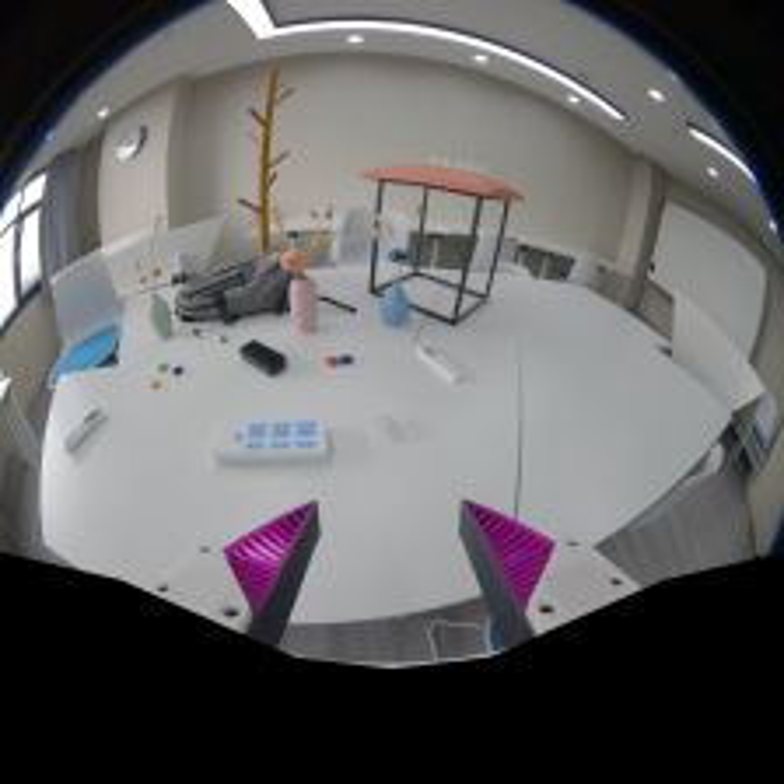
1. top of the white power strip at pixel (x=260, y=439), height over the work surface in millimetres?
About 31 millimetres.
